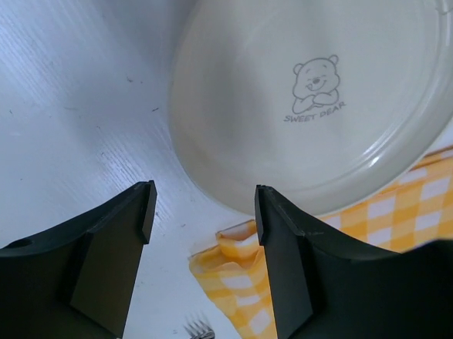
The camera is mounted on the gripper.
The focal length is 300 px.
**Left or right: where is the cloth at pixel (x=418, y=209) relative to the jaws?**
right

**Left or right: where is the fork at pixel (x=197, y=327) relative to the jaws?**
left

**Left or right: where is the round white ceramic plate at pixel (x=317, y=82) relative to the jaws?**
right

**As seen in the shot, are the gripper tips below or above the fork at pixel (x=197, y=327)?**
above

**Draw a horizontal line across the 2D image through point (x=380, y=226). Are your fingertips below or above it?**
above

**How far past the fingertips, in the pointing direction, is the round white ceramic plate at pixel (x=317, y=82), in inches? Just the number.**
3

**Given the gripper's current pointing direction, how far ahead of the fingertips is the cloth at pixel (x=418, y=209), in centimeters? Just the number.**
6

